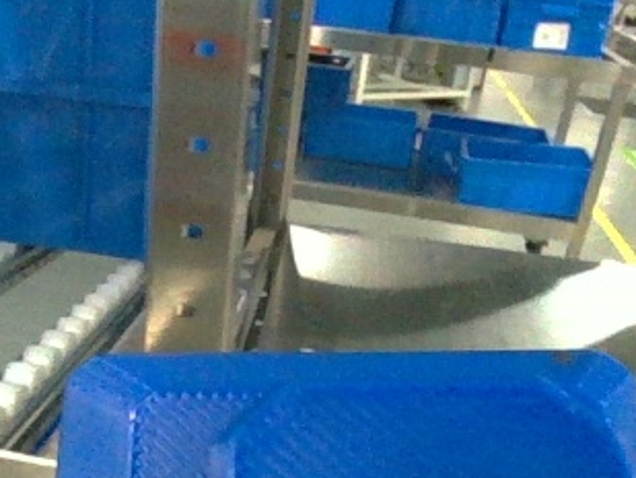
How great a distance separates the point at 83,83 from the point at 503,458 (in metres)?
0.816

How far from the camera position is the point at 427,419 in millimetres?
64

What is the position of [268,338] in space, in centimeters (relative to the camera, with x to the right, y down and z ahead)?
(-4.7, 9.6, 79.5)

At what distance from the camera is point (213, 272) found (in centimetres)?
47.9

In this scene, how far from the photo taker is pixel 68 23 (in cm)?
81.5

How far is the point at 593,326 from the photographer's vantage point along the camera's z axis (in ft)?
3.112

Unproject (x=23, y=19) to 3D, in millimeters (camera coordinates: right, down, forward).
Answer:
(-285, -211, 817)

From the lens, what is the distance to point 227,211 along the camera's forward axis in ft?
1.531

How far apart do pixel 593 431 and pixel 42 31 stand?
836 mm

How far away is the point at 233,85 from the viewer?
1.460 feet

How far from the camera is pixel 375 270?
1033 mm

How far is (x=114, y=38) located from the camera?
2.665ft

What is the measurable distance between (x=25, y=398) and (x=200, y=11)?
0.852ft

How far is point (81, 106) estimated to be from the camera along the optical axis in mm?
826

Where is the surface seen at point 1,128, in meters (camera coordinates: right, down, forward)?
(-0.320, -0.111, 0.838)
